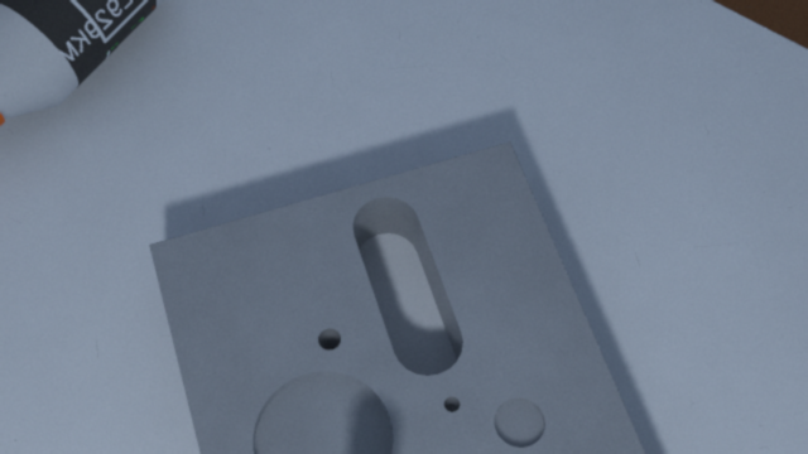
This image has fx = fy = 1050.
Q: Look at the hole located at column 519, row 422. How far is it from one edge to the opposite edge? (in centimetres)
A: Approximately 1.9 cm
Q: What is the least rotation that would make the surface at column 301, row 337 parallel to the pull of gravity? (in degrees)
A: Approximately 90°
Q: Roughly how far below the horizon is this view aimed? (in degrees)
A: Approximately 64°
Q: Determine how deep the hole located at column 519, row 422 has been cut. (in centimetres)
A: Approximately 0.4 cm
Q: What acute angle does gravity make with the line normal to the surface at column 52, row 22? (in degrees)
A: Approximately 34°
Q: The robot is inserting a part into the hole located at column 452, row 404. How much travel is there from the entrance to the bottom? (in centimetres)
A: Approximately 0.9 cm
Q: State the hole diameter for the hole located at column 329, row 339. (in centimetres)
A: Approximately 0.9 cm
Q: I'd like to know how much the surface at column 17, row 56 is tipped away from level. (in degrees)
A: Approximately 43°
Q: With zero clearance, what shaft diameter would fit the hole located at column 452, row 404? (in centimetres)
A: Approximately 0.6 cm
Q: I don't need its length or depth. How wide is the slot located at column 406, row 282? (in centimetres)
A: Approximately 2.8 cm
